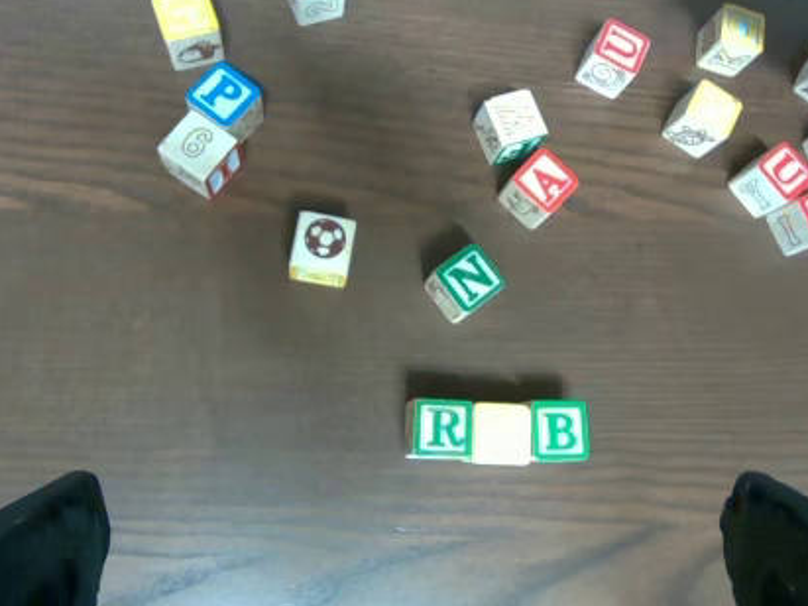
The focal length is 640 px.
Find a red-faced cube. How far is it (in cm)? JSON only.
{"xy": [616, 54], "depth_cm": 38.8}
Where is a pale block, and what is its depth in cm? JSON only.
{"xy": [708, 107], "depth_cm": 38.7}
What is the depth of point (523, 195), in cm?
35.8
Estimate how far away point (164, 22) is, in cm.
34.4
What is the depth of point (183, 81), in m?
0.369
